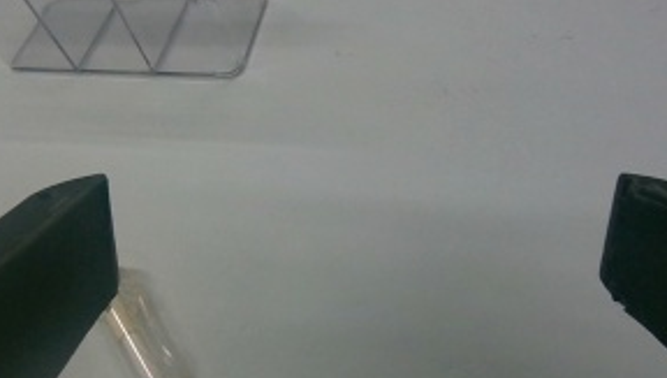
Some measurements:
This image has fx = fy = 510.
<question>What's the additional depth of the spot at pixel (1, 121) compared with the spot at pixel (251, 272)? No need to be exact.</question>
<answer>0.05 metres.</answer>
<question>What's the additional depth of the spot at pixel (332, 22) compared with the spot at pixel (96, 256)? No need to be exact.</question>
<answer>0.16 metres.</answer>
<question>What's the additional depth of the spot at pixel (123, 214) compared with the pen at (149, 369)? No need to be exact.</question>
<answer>0.03 metres.</answer>
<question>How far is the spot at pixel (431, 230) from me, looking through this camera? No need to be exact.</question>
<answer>0.18 metres.</answer>
